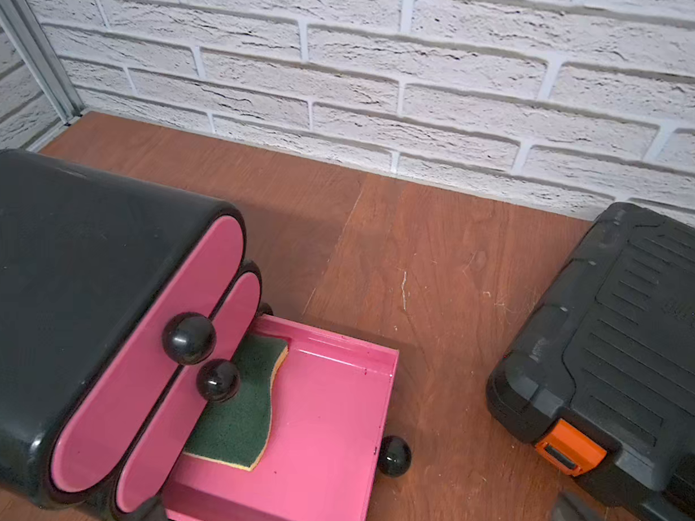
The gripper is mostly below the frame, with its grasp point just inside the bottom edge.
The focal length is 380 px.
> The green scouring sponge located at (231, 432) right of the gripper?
no
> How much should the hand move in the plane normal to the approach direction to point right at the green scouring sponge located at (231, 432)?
left: 11.1 cm, down: 14.8 cm
